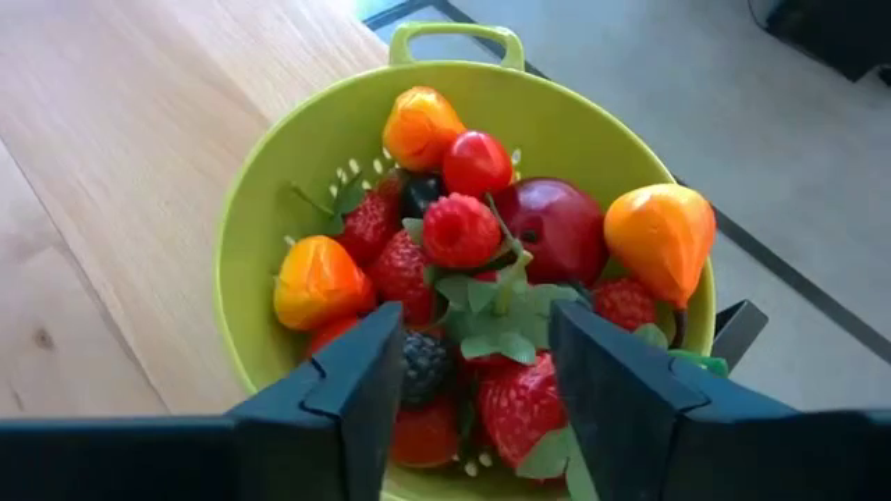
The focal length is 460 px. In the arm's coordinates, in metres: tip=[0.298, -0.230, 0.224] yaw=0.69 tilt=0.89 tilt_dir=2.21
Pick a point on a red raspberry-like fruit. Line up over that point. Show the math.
Red raspberry-like fruit: at (462, 231)
Going straight down, the gripper lands at: (475, 350)
Offset right in the picture ≈ -0.004 m
Offset up in the picture ≈ 0.034 m
Picture right, in the arm's axes = (cos(yaw), sin(yaw)) = (cos(0.69), sin(0.69)) = (0.771, 0.637)
Picture up, in the arm's axes = (-sin(yaw), cos(yaw)) = (-0.637, 0.771)
Move = offset right · picture right + offset up · picture up = -0.004 · (0.771, 0.637) + 0.034 · (-0.637, 0.771) = (-0.025, 0.024) m
New position = tip + move = (0.298, -0.230) + (-0.025, 0.024) = (0.273, -0.206) m
Length of the move = √((-0.025)² + 0.024²) = 0.035 m
Already lined up (within 0.02 m)? 0.035 ≥ 0.02, so no
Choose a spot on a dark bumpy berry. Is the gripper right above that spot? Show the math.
Dark bumpy berry: at (428, 362)
Going straight down, the gripper lands at: (475, 350)
Offset right in the picture ≈ -0.013 m
Offset up in the picture ≈ -0.002 m
Picture right, in the arm's axes = (cos(yaw), sin(yaw)) = (cos(0.69), sin(0.69)) = (0.771, 0.637)
Picture up, in the arm's axes = (-sin(yaw), cos(yaw)) = (-0.637, 0.771)
Move = offset right · picture right + offset up · picture up = -0.013 · (0.771, 0.637) + (-0.002) · (-0.637, 0.771) = (-0.009, -0.010) m
New position = tip + move = (0.298, -0.230) + (-0.009, -0.010) = (0.289, -0.240) m
Length of the move = √((-0.009)² + (-0.010)²) = 0.013 m
Lined up (within 0.02 m)? 0.013 < 0.02, so yes
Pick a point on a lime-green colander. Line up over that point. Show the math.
Lime-green colander: at (574, 145)
Going straight down, the gripper lands at: (475, 350)
Offset right in the picture ≈ 0.044 m
Offset up in the picture ≈ 0.087 m
Picture right, in the arm's axes = (cos(yaw), sin(yaw)) = (cos(0.69), sin(0.69)) = (0.771, 0.637)
Picture up, in the arm's axes = (-sin(yaw), cos(yaw)) = (-0.637, 0.771)
Move = offset right · picture right + offset up · picture up = 0.044 · (0.771, 0.637) + 0.087 · (-0.637, 0.771) = (-0.021, 0.095) m
New position = tip + move = (0.298, -0.230) + (-0.021, 0.095) = (0.277, -0.135) m
Length of the move = √((-0.021)² + 0.095²) = 0.097 m
Already lined up (within 0.02 m)? 0.097 ≥ 0.02, so no
